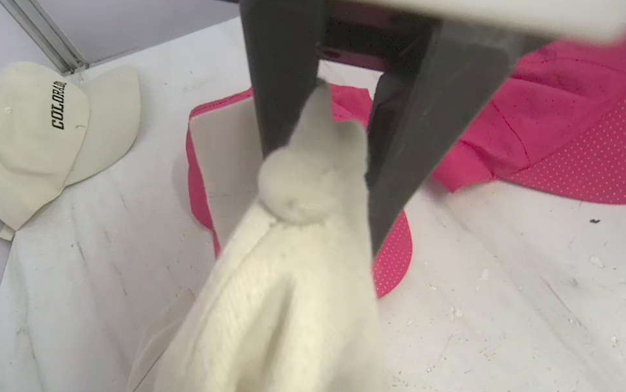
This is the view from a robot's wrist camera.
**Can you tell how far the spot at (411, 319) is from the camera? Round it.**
approx. 36 centimetres

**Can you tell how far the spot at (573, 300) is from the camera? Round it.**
approx. 34 centimetres

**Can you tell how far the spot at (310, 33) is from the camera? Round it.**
approx. 11 centimetres

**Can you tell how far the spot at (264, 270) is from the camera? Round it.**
approx. 9 centimetres

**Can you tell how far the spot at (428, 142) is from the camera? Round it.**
approx. 12 centimetres

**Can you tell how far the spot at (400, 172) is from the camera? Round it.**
approx. 13 centimetres

